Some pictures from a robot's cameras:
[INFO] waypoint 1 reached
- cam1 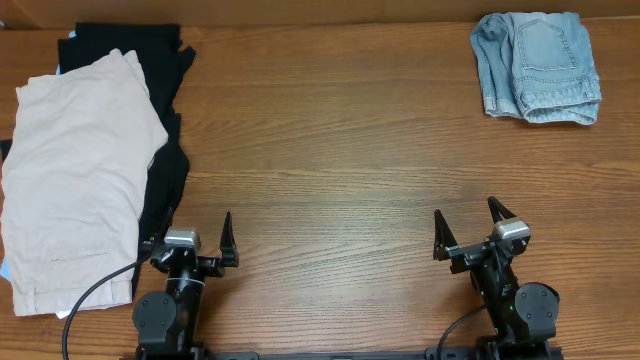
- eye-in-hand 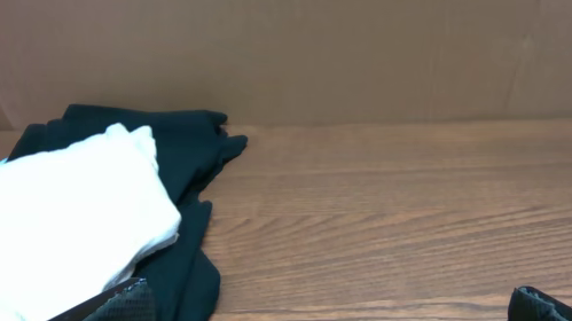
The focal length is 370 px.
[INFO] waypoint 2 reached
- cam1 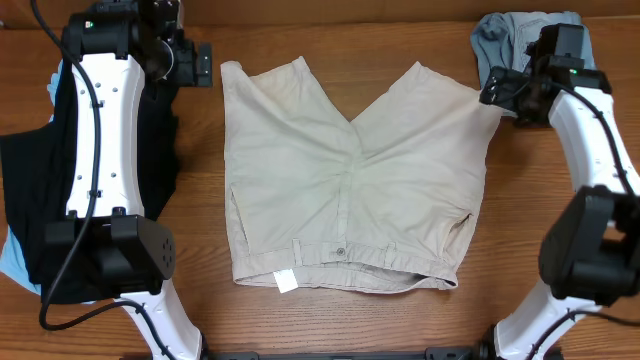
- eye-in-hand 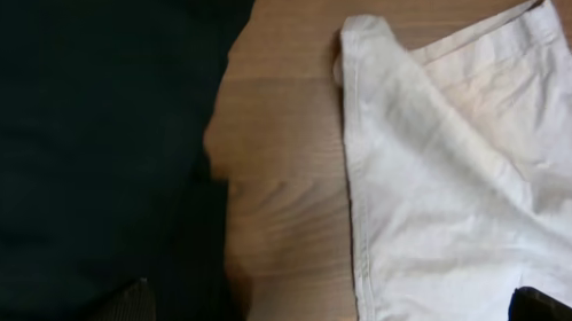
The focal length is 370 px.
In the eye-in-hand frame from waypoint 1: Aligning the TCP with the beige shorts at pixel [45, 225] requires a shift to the left.
